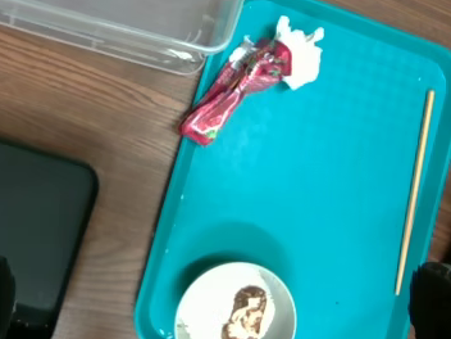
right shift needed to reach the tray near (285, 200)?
Yes.

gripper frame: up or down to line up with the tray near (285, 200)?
down

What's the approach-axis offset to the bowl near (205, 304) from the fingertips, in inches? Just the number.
9.3

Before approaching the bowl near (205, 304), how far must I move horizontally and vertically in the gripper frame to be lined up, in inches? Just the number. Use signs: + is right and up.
(-0.3, -10.9)

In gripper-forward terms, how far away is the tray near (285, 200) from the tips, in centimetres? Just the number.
31.2

